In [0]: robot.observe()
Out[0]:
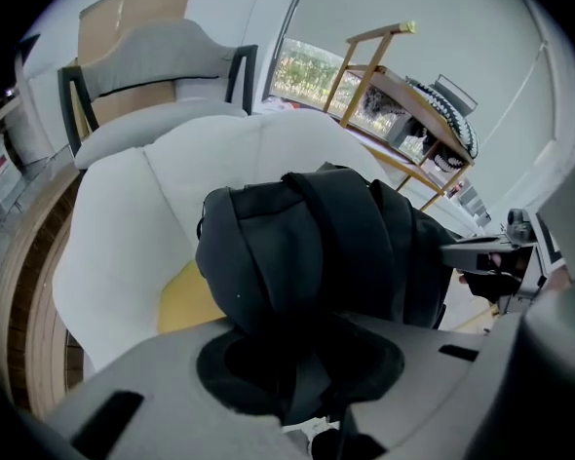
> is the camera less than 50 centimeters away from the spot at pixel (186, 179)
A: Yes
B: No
A: Yes
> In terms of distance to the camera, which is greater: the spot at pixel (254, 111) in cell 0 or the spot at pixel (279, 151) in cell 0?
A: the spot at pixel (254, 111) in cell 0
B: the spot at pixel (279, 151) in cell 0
A: the spot at pixel (254, 111) in cell 0
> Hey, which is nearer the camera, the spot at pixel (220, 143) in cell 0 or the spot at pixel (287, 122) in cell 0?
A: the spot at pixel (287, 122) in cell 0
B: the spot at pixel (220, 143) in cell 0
B: the spot at pixel (220, 143) in cell 0
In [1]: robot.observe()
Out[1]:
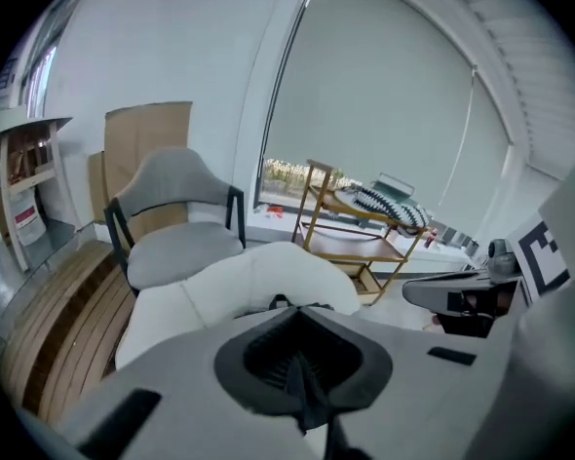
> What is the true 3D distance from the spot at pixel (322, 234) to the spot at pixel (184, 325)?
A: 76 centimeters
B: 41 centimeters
A: 76 centimeters
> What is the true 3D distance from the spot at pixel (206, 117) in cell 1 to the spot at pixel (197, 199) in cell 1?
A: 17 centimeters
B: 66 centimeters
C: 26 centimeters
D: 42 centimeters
D: 42 centimeters
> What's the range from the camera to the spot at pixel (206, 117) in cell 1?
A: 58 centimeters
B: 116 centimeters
A: 58 centimeters
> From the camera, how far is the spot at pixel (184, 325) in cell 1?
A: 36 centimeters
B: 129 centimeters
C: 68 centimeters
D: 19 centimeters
A: 36 centimeters
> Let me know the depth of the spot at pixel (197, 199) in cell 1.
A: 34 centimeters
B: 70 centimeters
B: 70 centimeters
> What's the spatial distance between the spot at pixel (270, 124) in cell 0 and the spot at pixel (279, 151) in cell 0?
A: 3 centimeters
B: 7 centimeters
B: 7 centimeters
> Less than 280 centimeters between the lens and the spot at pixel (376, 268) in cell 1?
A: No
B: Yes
B: Yes
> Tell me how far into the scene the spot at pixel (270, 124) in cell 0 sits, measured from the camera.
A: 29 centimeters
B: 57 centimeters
A: 29 centimeters
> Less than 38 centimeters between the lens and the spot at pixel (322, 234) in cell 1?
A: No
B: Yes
A: No
